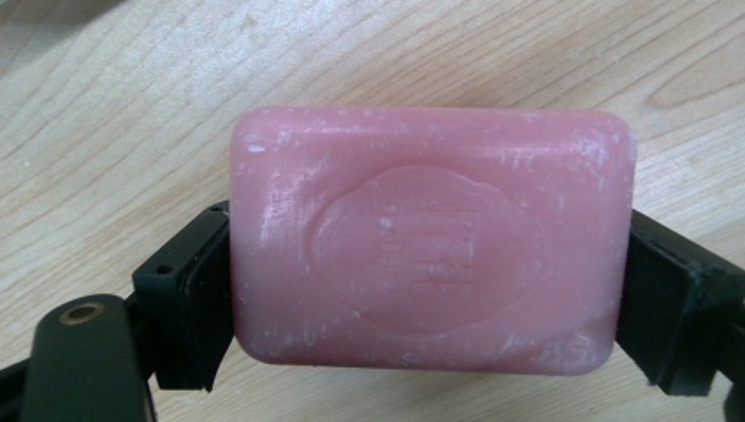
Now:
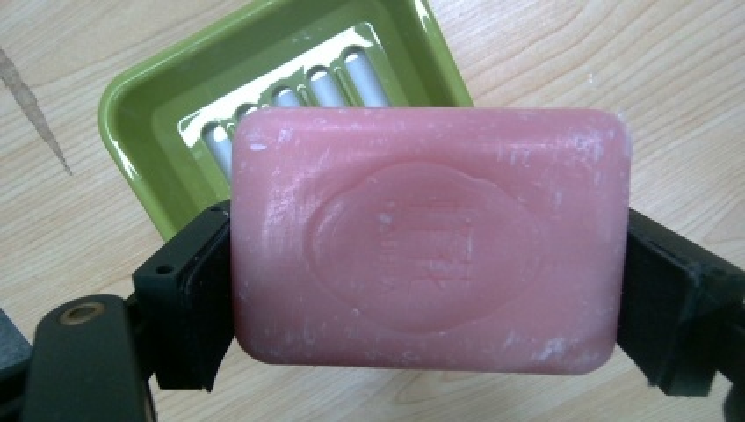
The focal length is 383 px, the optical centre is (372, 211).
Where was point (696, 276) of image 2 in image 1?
on the gripper
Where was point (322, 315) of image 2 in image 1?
moved
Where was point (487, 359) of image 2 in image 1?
moved
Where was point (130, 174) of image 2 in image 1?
out of view
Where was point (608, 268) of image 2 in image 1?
moved
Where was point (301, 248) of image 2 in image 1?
moved
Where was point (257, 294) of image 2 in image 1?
moved
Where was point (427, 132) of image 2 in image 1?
moved
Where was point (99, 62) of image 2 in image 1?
out of view
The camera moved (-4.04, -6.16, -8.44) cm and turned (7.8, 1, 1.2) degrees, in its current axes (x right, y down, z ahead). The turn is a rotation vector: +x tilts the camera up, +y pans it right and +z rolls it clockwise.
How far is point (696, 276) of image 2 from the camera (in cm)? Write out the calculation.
Same point in image 1: it moves with the camera, so can't triangulate
Estimated depth ≈ 6.1 cm
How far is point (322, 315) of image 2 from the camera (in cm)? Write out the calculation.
Same point in image 1: it moved, so can't triangulate
Estimated depth ≈ 7.3 cm
